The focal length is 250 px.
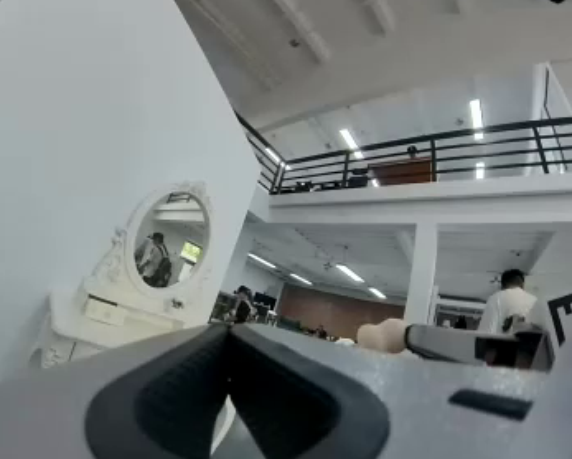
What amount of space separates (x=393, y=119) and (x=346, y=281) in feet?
13.540

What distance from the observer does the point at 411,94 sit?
4673 millimetres

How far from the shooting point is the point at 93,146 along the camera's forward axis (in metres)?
0.929

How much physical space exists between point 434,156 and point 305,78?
3568mm

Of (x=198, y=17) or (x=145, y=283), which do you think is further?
(x=198, y=17)

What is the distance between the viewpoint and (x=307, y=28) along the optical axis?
428.2cm

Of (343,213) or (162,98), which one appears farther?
(343,213)

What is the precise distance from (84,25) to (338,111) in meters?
5.431

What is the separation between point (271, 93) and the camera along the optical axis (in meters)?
5.791

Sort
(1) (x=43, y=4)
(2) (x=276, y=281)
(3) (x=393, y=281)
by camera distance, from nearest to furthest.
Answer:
(1) (x=43, y=4) < (3) (x=393, y=281) < (2) (x=276, y=281)

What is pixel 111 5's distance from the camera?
0.870m

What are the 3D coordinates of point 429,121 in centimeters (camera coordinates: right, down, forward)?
(326.9, -228.5, 505.8)

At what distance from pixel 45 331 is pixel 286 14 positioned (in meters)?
5.856

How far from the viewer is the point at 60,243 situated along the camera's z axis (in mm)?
836

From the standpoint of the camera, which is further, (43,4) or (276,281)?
(276,281)

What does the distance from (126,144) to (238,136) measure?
86.9 centimetres

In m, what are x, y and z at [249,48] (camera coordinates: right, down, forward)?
(-0.656, -4.080, 4.742)

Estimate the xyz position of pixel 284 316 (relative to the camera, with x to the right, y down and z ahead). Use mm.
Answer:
(3, 2562, 7286)

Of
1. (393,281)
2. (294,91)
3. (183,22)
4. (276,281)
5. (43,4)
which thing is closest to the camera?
(43,4)

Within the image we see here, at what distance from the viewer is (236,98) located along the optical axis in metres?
5.664

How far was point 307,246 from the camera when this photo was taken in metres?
5.567

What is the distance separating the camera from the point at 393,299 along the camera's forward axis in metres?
7.047

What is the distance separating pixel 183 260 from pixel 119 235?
1.394 feet
